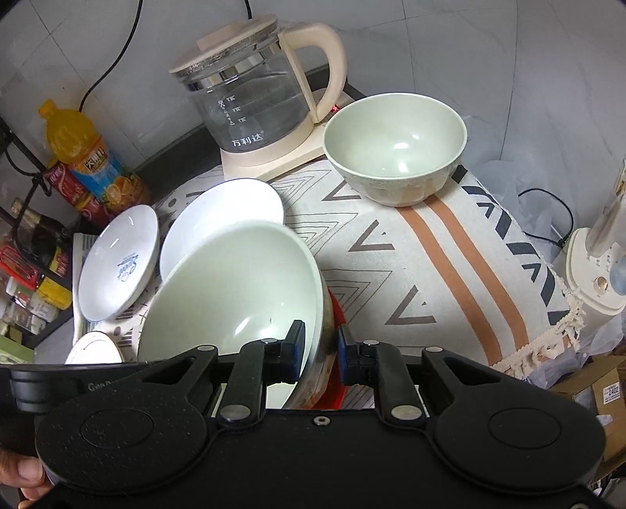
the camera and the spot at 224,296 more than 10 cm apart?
yes
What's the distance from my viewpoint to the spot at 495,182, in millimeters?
758 mm
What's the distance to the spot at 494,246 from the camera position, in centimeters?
25.1 cm
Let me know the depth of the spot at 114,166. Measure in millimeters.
371 mm
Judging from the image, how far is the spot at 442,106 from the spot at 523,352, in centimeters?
26.5 cm
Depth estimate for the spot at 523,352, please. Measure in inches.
8.2 in
